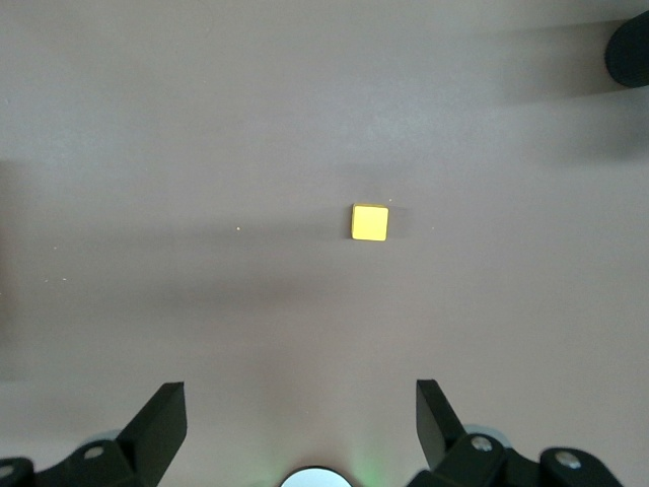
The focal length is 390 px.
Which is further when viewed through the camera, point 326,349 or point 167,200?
point 326,349

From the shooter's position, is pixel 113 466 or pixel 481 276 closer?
pixel 113 466

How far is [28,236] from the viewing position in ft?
2.127

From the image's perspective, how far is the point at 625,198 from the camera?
1.979 feet

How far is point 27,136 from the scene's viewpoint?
0.615 m

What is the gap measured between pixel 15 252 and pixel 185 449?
457 mm

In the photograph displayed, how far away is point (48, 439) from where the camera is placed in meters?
0.729

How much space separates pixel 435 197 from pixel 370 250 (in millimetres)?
131

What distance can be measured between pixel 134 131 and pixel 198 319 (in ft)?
1.050

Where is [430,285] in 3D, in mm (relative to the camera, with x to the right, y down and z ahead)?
(170, 66, 643)

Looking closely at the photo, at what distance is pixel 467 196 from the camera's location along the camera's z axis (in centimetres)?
61.2

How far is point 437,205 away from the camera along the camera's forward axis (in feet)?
2.023

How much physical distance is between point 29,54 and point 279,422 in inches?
28.30

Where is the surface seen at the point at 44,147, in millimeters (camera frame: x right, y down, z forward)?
(-450, -155, 618)

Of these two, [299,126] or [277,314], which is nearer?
[299,126]

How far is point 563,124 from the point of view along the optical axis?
0.584 m

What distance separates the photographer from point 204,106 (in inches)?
23.50

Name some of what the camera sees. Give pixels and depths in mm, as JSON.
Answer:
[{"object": "block", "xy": [369, 222], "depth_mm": 588}]
